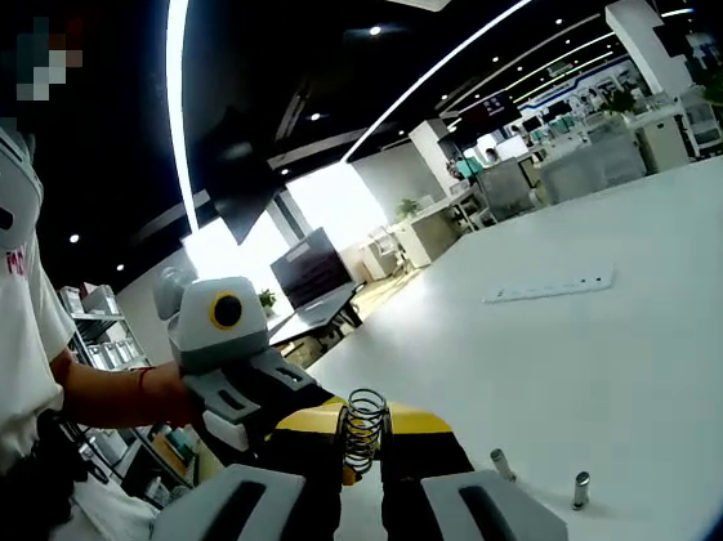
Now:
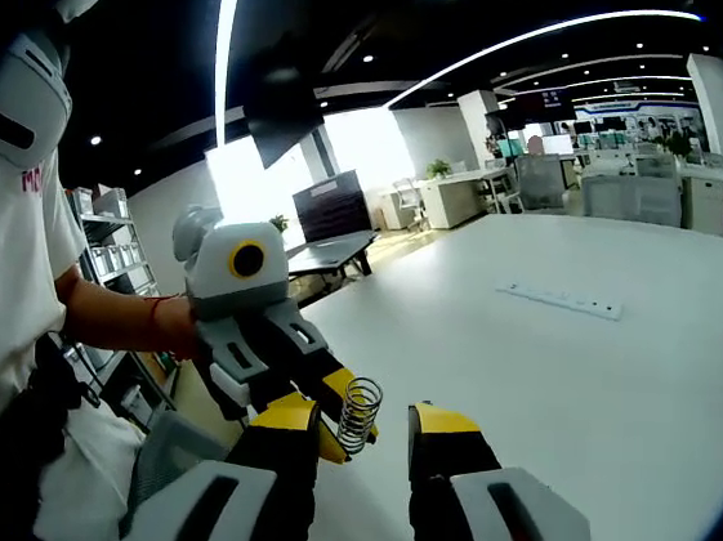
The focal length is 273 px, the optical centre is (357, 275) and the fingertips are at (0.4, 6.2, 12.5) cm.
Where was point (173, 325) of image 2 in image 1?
[162, 387]
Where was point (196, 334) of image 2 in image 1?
[186, 389]
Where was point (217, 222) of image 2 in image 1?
[193, 280]
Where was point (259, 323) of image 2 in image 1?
[247, 372]
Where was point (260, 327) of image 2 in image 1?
[248, 375]
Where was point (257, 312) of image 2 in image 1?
[243, 362]
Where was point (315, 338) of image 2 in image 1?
[302, 376]
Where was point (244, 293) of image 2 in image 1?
[227, 343]
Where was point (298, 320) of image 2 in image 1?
[283, 364]
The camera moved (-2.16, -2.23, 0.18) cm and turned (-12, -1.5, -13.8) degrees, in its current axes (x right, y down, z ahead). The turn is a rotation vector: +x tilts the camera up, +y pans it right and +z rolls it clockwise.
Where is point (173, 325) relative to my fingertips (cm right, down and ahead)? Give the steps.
Same point in image 1: (162, 387)
Lens distortion: too large to triangulate
Estimated depth ~ 19.4 cm
Right of the camera ~ -15.9 cm
Down from the camera ~ 4.3 cm
From the fingertips = (right, down, depth) - fingertips = (-15.9, 4.3, 19.4) - (0.4, 6.2, 12.5) = (-16.3, -1.9, 6.9) cm
Between the fingers? no
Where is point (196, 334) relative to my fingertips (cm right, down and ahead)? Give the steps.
Same point in image 1: (186, 389)
Lens distortion: too large to triangulate
Estimated depth ~ 15.9 cm
Right of the camera ~ -10.9 cm
Down from the camera ~ 4.0 cm
From the fingertips = (right, down, depth) - fingertips = (-10.9, 4.0, 15.9) - (0.4, 6.2, 12.5) = (-11.3, -2.2, 3.4) cm
Between the fingers? no
